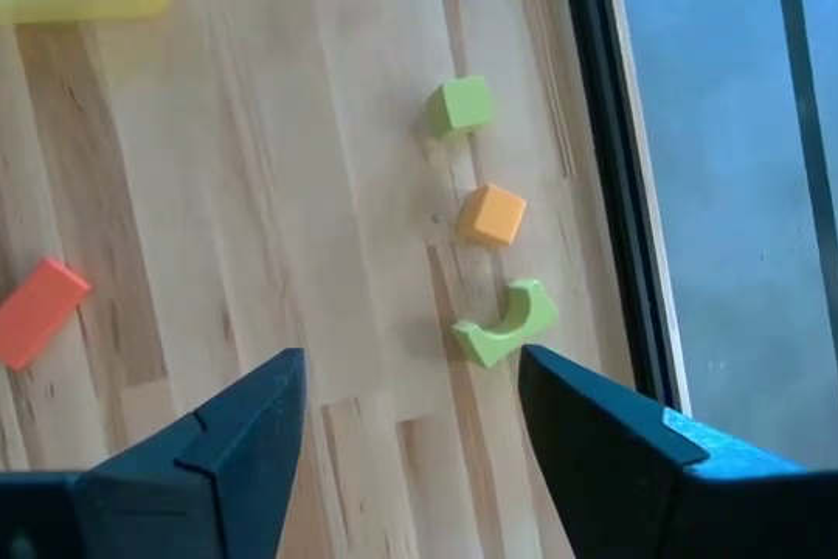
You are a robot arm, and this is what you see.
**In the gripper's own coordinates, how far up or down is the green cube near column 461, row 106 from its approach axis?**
4.7 cm up

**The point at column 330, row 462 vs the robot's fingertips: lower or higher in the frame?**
lower

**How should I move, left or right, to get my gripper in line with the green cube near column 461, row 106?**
right

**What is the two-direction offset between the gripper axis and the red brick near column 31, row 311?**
20.2 cm to the left; 6.0 cm down

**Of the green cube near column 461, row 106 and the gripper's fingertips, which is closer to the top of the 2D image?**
the green cube near column 461, row 106

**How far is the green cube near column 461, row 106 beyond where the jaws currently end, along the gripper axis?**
roughly 23.7 cm

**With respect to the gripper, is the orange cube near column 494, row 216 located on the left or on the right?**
right

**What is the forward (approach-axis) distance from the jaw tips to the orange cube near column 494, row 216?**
roughly 21.9 cm

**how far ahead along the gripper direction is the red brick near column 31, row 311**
roughly 16.2 cm

